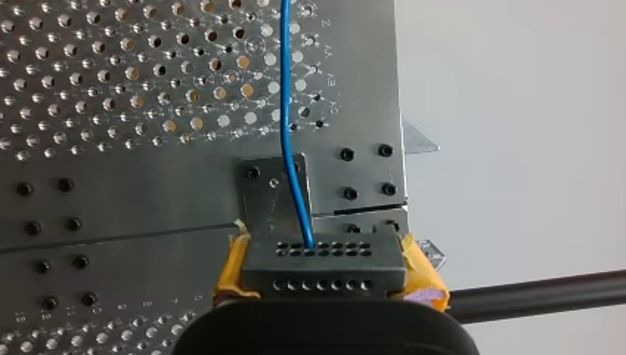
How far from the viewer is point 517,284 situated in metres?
0.405

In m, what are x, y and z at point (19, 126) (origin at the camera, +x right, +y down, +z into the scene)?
(-0.216, -0.046, 0.326)

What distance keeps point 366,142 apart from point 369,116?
0.065 feet

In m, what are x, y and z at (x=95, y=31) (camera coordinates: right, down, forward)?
(-0.155, -0.111, 0.315)

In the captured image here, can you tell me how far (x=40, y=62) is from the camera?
12.50 inches

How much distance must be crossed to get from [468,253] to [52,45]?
368 millimetres

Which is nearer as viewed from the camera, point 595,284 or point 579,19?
point 579,19

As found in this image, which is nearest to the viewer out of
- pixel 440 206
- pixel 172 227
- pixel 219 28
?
pixel 219 28

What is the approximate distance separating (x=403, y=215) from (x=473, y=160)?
82mm

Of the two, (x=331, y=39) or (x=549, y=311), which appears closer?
(x=331, y=39)

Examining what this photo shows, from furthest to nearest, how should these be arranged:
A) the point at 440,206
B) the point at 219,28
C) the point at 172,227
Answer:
the point at 440,206
the point at 172,227
the point at 219,28

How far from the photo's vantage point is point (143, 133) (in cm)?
32.9

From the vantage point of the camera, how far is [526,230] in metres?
0.392

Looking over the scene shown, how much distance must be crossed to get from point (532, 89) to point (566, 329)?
0.215m

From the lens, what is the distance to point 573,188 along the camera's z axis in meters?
0.384

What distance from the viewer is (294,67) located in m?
0.325

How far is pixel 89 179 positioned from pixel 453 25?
0.302 meters

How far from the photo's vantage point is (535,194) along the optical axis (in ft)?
1.261

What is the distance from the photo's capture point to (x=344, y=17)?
12.63 inches

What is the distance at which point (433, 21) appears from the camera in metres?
0.345

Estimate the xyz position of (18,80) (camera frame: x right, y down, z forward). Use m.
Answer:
(-0.212, -0.078, 0.318)

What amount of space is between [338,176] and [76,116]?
0.198 metres

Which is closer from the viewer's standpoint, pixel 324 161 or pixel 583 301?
pixel 324 161
